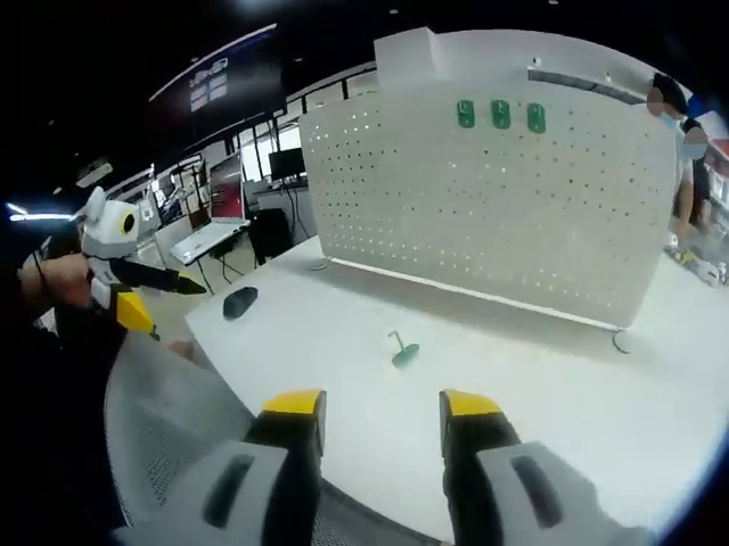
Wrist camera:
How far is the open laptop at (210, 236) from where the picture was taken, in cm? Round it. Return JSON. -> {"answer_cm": 66}
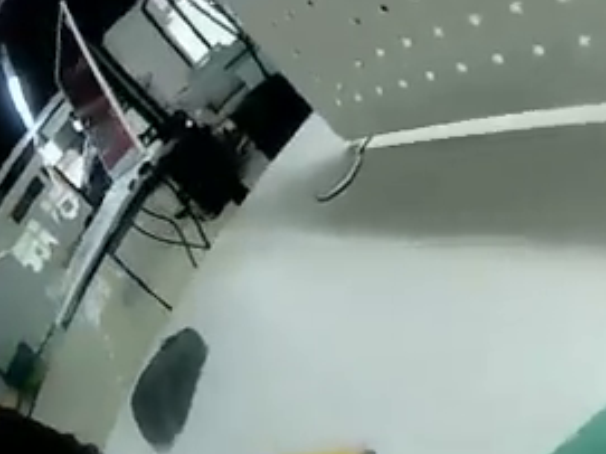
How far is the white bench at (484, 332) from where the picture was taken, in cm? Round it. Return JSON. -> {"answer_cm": 18}
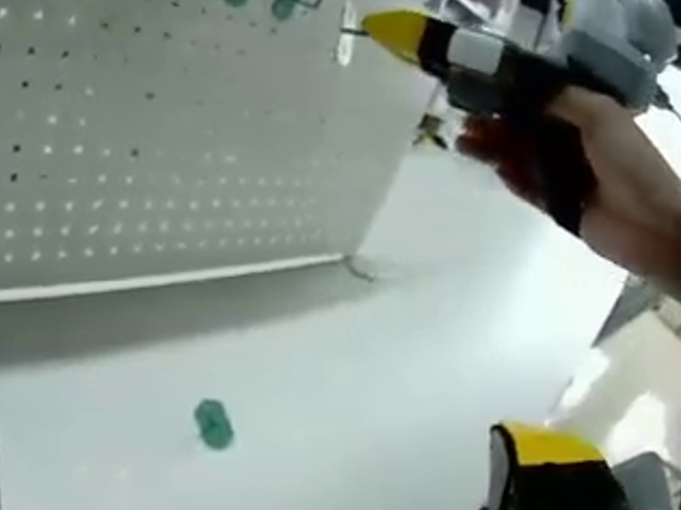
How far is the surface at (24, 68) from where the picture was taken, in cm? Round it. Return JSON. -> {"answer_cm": 24}
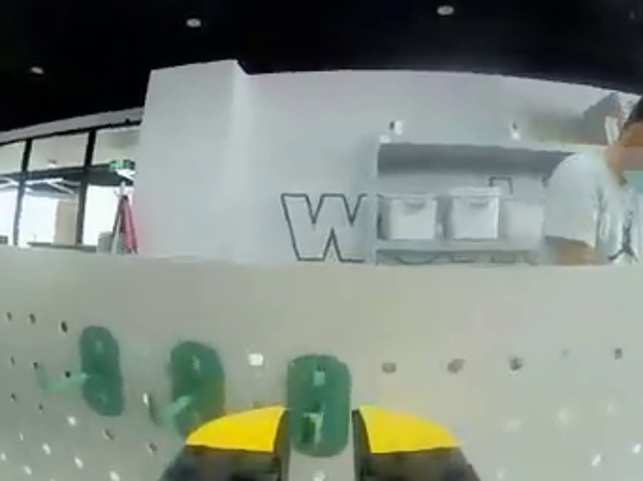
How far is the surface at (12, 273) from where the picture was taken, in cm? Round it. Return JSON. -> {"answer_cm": 17}
